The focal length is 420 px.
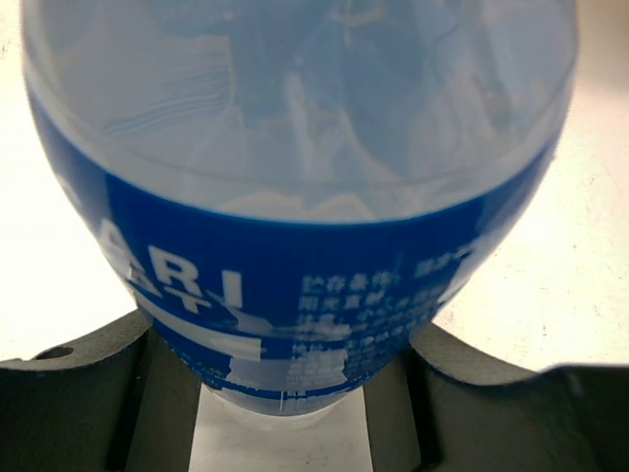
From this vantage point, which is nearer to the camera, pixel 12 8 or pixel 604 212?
pixel 12 8

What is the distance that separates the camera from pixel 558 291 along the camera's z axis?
0.257m

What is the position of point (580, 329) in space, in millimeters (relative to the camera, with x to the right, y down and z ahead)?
(162, 57, 254)

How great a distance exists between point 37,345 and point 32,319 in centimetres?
1.1

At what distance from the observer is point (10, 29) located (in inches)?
7.53

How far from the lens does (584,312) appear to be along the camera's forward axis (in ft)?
0.848

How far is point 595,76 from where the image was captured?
1.065ft

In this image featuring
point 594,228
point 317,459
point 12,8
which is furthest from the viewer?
point 594,228

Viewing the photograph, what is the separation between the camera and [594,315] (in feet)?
0.855

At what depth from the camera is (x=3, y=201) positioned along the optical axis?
0.173m

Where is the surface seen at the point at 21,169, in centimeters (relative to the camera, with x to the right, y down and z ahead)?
(-13.0, -2.9, 17.8)

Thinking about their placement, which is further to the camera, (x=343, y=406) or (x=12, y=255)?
(x=12, y=255)

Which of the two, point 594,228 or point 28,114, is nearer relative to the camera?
point 28,114

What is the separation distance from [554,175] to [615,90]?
4.53 inches

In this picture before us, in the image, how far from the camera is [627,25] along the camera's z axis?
1.169 ft

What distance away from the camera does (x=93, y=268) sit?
0.583ft

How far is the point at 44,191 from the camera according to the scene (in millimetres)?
179

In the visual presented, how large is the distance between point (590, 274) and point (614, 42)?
0.212 metres

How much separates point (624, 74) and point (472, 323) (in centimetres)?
26.5

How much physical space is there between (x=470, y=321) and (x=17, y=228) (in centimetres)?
22.7

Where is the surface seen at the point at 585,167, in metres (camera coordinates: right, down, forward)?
(0.191, -0.048, 0.293)

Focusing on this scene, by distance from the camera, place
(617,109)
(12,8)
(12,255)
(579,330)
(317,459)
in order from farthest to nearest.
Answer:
(617,109) > (579,330) > (12,8) > (12,255) > (317,459)

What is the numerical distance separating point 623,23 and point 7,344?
48.7 centimetres
